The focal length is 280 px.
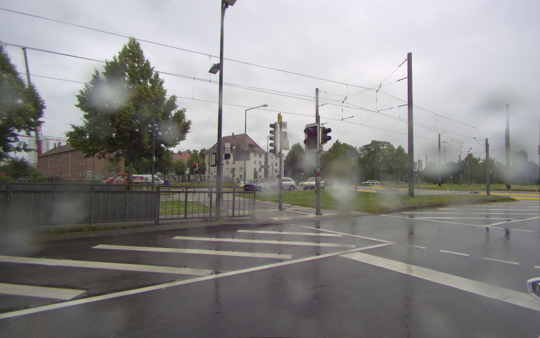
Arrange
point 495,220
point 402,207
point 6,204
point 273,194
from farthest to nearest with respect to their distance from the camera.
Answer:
point 273,194, point 402,207, point 495,220, point 6,204

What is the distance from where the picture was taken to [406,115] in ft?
55.2

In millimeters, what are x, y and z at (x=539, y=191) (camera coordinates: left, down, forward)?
(-19775, 1489, 20496)

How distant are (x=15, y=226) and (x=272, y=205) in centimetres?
869

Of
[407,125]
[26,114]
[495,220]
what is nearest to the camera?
[495,220]

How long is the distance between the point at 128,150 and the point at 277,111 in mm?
22124

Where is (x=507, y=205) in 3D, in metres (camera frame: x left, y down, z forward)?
(-10.71, 1.50, 12.62)

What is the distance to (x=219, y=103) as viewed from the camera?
8.04 meters

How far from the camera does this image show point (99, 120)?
2693 centimetres

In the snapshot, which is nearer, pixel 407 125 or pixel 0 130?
pixel 407 125

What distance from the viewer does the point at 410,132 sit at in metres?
16.8

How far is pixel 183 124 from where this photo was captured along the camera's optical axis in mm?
28965

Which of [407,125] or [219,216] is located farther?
[407,125]

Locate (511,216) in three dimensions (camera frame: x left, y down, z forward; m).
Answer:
(-7.99, 1.45, 9.23)

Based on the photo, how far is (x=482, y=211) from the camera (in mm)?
10818

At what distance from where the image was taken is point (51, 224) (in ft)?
20.5

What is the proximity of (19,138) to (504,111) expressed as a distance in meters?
47.1

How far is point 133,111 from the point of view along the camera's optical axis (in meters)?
26.2

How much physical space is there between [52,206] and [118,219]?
51.2 inches

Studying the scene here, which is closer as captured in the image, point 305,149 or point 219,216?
point 219,216

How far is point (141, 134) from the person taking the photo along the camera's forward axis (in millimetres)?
27057

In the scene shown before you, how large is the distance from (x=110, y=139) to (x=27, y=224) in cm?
2314

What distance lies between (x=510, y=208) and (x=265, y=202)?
1065cm
